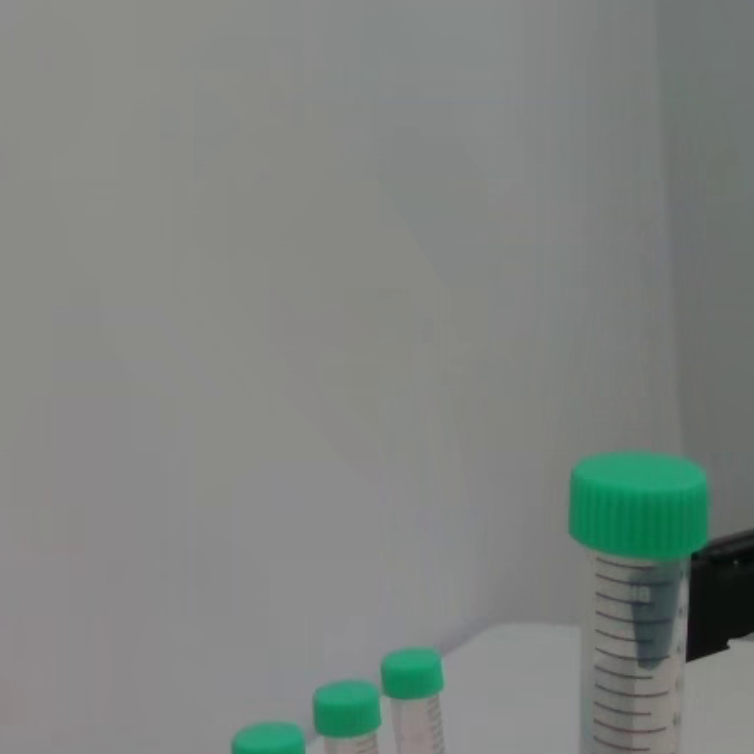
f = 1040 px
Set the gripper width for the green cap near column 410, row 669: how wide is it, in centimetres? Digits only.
2

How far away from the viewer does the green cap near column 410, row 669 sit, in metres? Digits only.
0.36

